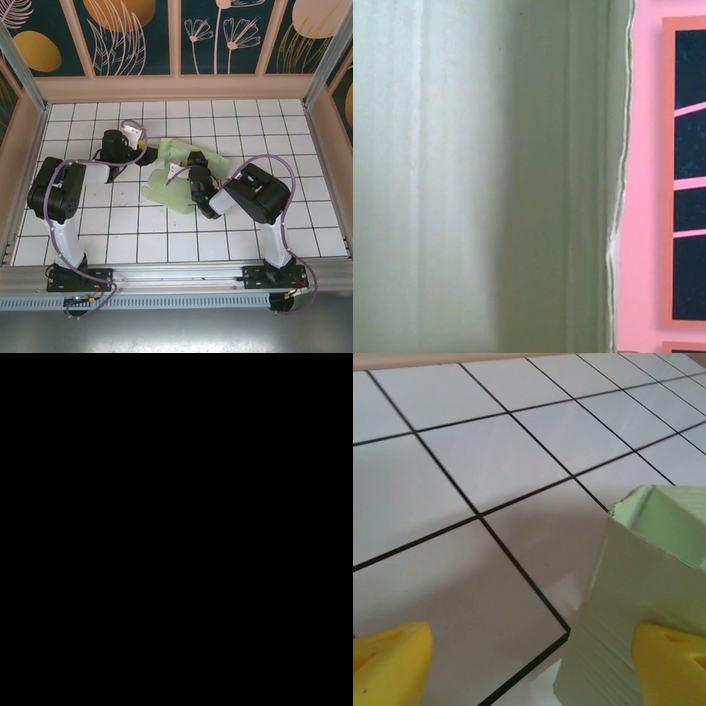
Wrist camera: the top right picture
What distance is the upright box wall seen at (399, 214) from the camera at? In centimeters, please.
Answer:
It's 10.9 centimeters away.
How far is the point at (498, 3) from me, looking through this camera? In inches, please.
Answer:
Estimated at 4.8 inches.
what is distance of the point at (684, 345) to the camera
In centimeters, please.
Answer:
About 50.7 centimeters.
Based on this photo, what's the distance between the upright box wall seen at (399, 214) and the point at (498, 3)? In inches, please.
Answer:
Roughly 2.3 inches.
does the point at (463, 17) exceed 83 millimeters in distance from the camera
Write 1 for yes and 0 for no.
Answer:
1
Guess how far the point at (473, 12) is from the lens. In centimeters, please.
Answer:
Maybe 12.2 centimeters.
